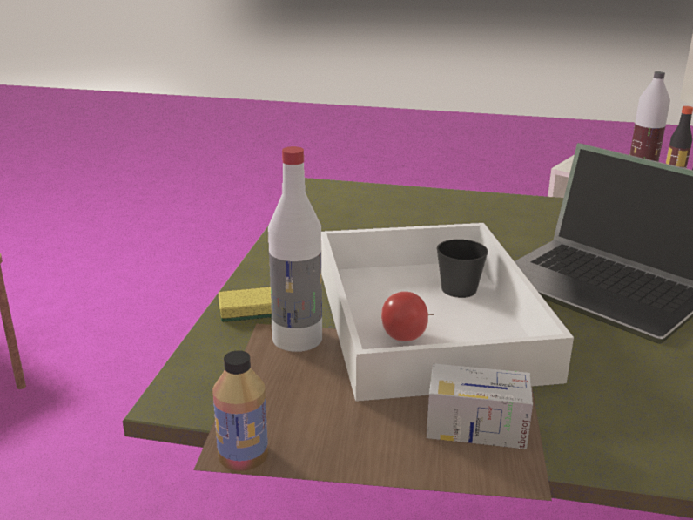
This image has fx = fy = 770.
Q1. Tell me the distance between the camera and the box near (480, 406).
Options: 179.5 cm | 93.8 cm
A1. 93.8 cm

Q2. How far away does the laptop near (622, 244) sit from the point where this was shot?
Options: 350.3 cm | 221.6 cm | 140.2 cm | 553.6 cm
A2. 140.2 cm

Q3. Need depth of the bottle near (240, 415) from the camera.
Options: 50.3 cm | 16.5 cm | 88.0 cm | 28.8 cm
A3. 88.0 cm

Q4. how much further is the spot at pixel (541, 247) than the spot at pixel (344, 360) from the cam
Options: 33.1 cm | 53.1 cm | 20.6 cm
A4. 33.1 cm

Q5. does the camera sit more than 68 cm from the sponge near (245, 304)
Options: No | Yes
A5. Yes

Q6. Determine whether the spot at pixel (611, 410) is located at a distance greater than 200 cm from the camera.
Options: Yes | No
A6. No

